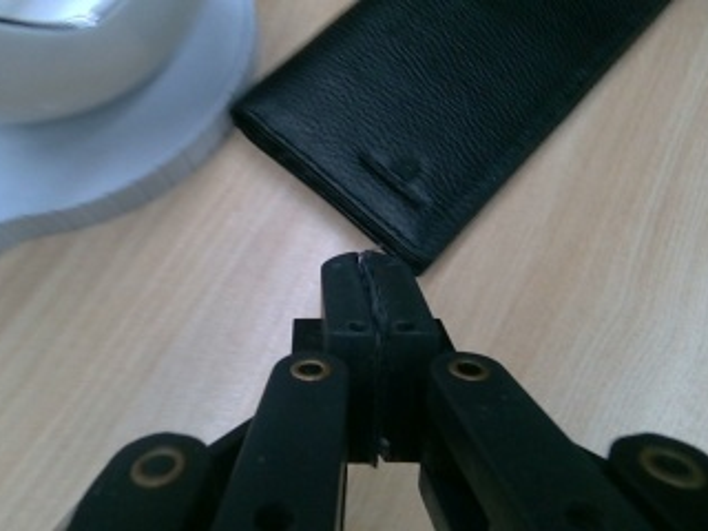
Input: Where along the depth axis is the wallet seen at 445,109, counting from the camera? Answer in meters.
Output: Approximately 0.181 m.
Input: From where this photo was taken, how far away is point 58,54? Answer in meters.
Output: Maybe 0.120 m.
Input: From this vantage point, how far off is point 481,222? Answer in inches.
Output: 7.1 in from the camera.
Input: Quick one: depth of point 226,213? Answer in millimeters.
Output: The camera is 177 mm from point 226,213.
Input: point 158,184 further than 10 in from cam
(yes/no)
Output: no
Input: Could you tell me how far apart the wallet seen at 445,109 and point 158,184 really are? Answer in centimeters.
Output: The distance is about 11.0 cm.
